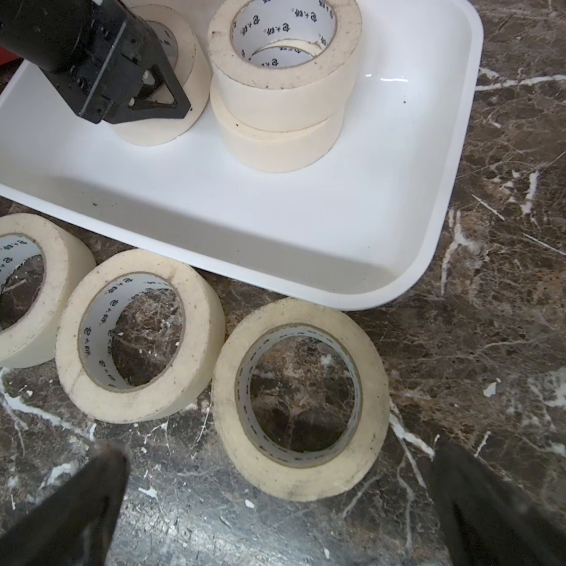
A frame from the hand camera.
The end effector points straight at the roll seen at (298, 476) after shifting 8 mm to the right and 91 mm down.
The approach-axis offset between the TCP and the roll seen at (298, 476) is 56 mm.
